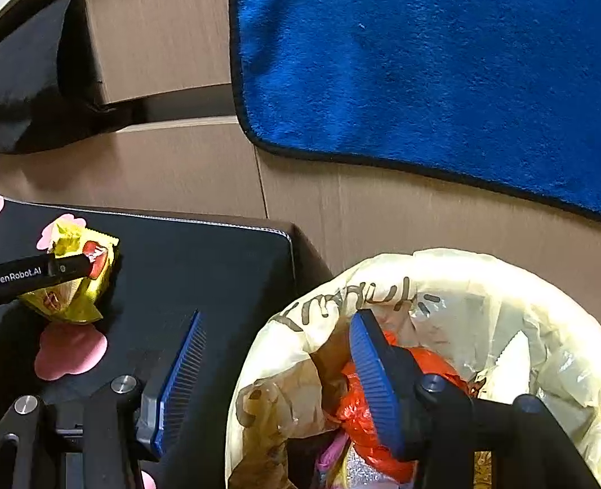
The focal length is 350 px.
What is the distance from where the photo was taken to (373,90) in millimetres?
204

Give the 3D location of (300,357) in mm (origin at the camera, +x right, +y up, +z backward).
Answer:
(1, -59, -176)

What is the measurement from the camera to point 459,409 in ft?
0.23

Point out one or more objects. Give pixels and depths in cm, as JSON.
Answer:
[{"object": "pale yellow bag", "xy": [561, 351], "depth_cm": 17.1}, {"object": "blue towel", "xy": [464, 53], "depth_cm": 17.0}]

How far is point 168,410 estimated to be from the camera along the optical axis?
72mm

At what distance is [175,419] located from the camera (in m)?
0.08

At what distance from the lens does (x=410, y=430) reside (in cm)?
6.7

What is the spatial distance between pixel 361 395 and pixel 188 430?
10.6 cm

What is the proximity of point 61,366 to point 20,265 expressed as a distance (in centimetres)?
8.3

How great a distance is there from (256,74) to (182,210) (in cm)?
16.5

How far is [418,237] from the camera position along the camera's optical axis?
0.871ft

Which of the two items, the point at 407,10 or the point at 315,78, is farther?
the point at 315,78

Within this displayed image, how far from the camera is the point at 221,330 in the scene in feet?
0.70

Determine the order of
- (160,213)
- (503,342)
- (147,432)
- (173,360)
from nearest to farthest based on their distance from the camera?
(147,432), (173,360), (503,342), (160,213)

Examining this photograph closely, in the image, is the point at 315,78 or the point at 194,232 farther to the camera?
the point at 194,232

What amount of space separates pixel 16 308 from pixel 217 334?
21.4 centimetres

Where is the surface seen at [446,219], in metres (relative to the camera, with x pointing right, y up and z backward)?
(0.112, 0.018, -0.249)

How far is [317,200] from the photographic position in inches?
10.86
